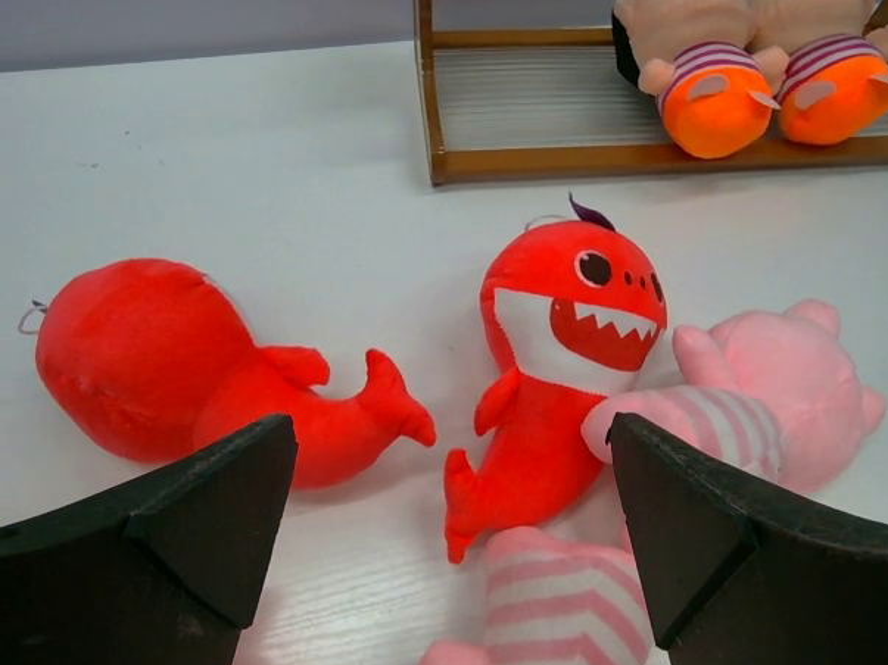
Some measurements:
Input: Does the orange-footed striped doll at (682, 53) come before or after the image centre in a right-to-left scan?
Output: before
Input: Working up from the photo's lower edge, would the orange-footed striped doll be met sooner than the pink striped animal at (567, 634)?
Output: no
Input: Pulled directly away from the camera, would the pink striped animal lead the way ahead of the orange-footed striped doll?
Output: no
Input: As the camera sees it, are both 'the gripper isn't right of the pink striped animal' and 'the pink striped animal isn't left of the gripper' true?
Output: yes
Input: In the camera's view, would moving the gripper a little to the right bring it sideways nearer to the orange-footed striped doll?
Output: yes
